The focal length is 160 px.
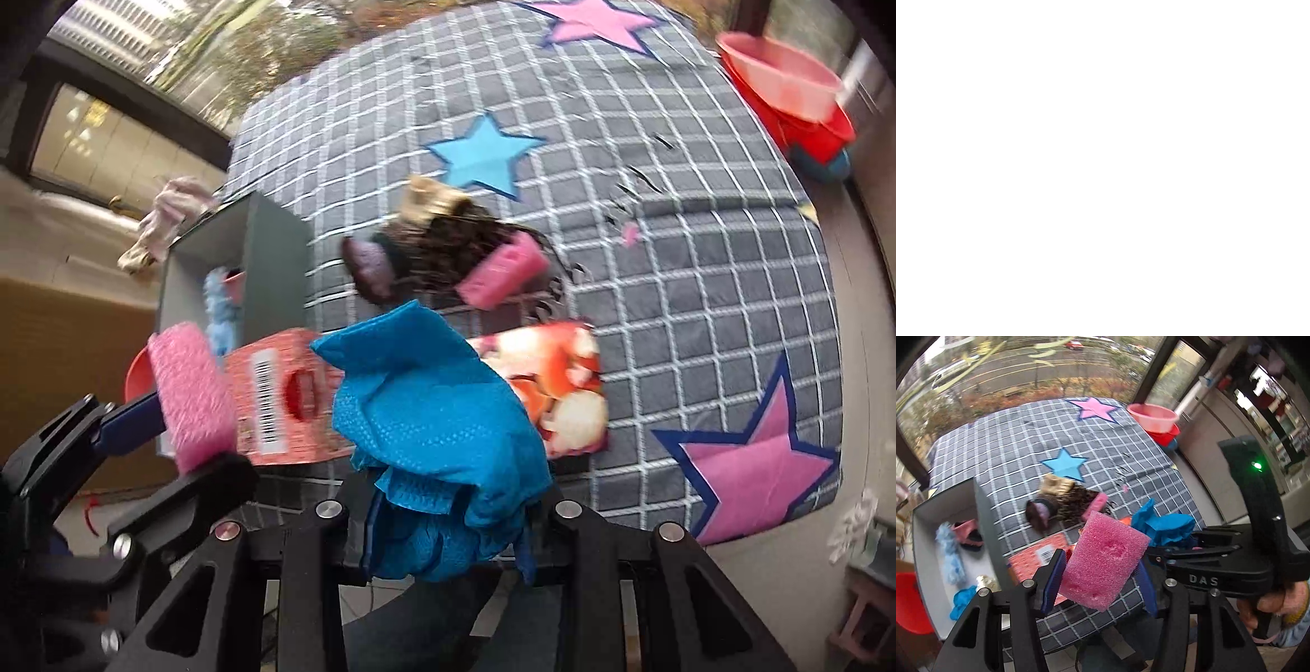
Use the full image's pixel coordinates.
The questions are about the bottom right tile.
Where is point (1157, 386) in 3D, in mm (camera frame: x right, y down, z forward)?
(513, -1108, 1001)

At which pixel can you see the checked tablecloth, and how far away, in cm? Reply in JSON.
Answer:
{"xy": [1020, 439], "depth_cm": 40.5}

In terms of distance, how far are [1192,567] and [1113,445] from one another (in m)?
0.473

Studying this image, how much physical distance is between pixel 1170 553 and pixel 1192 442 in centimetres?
158.3

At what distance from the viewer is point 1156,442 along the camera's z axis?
4.010ft

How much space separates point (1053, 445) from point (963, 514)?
12.38 inches

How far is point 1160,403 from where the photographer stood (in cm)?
121.8

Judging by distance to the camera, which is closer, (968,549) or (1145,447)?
(968,549)

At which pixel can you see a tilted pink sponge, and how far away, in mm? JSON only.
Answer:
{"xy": [1106, 558], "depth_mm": 100}

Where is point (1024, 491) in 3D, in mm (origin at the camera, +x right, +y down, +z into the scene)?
(-182, -50, 352)

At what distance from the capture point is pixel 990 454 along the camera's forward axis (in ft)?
1.181

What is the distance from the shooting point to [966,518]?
0.282m

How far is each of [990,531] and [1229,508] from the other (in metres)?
1.709

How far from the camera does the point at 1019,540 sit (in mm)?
307

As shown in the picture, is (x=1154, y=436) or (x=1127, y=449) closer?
(x=1127, y=449)

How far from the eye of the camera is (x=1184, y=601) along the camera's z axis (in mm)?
59

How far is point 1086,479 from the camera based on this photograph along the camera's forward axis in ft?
1.340

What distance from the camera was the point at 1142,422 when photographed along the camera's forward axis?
925 millimetres
